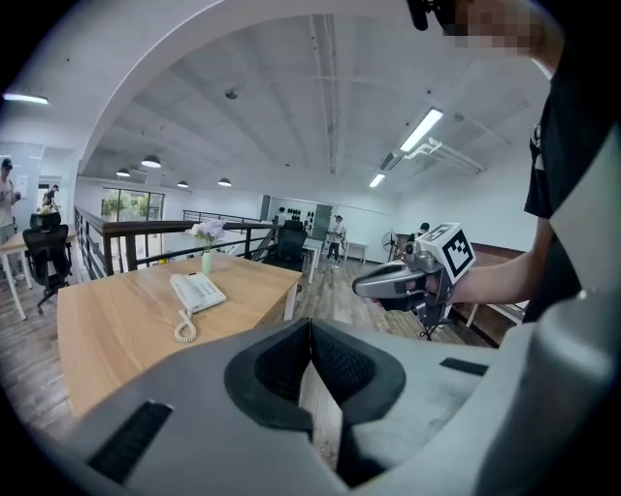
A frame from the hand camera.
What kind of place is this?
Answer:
An office-like indoor space
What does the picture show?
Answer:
A gripper's wide-angle view of a bright room with a wooden table holding a corded telephone and flowers in a vase, a person holding another gripper device, and other people in the background.
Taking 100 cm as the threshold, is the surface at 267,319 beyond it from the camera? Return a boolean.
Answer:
false
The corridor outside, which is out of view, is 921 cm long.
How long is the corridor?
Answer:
921 cm
